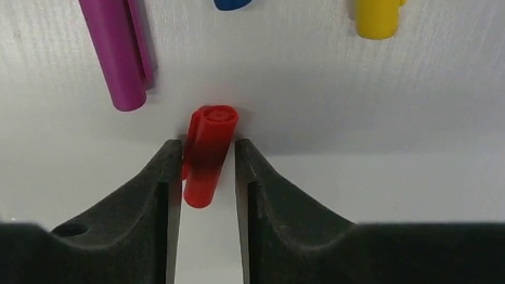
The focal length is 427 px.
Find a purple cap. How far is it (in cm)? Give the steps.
Pixel: (114, 42)
Opposite edges: (94, 47), (143, 31)
Size in the image = √((143 - 94)² + (47 - 31)²) = 52 px
Real size ≈ 1.5 cm
Depth = focal length × real size / size in the image = 427 × 1.5 / 52 = 12.3 cm
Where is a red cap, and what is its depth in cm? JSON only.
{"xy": [209, 146], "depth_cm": 13.9}
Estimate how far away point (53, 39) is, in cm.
13.0
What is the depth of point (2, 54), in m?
0.13
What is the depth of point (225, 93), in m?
0.14
